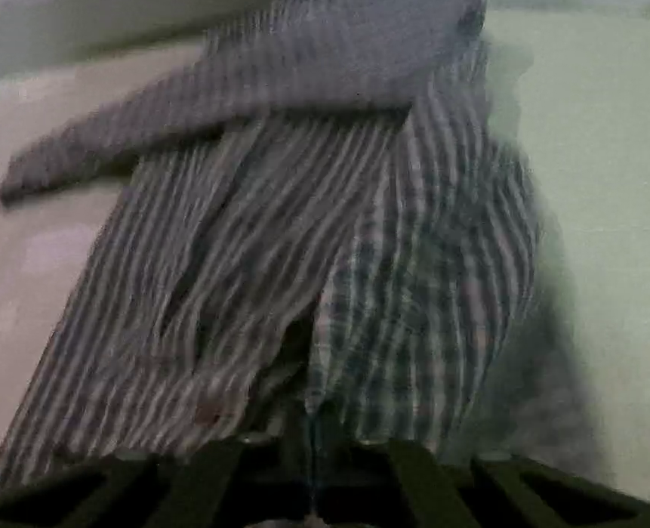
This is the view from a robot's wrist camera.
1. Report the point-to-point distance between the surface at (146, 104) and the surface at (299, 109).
I'd say 153 millimeters.
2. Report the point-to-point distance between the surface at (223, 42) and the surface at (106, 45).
I'd say 226 millimeters.
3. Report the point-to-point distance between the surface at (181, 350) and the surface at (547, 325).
I'd say 172 millimeters.
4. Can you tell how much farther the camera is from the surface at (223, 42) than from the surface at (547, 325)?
Estimated 316 millimeters.
